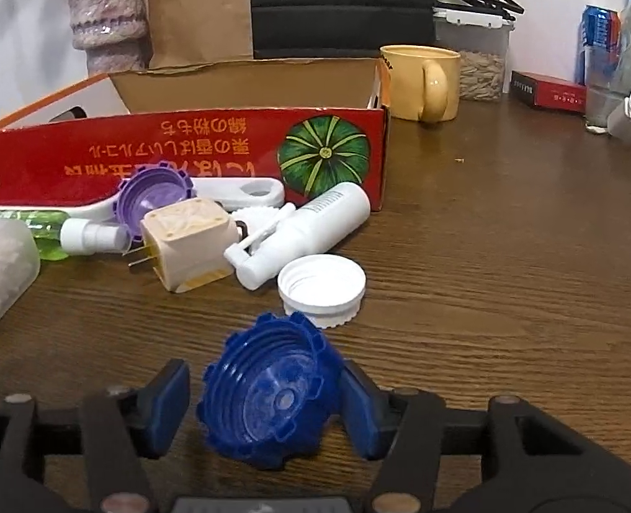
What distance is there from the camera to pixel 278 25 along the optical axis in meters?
0.60

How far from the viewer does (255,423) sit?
13.2 centimetres

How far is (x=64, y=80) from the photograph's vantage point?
835 mm

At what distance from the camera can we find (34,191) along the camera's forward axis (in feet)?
0.96

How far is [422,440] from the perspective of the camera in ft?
0.26

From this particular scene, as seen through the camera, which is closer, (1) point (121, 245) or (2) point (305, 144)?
(1) point (121, 245)

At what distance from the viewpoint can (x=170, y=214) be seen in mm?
243

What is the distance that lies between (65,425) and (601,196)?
1.322 ft

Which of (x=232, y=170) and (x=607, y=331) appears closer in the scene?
(x=607, y=331)

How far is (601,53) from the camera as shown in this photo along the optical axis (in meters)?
0.52

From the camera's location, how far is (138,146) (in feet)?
0.99

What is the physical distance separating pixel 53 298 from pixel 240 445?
0.17m

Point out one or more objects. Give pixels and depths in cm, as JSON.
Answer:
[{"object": "yellow mug", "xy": [424, 83], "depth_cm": 45.5}, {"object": "blue ridged cap", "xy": [272, 399], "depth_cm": 13.5}]

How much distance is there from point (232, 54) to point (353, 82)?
10.74 inches

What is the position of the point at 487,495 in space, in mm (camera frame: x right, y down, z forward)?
(26, 34, 57)

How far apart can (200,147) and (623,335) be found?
11.12 inches

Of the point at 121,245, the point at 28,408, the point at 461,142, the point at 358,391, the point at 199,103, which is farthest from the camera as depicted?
the point at 199,103

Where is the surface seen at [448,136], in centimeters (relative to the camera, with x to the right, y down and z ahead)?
(13.8, -12.3, 45.3)
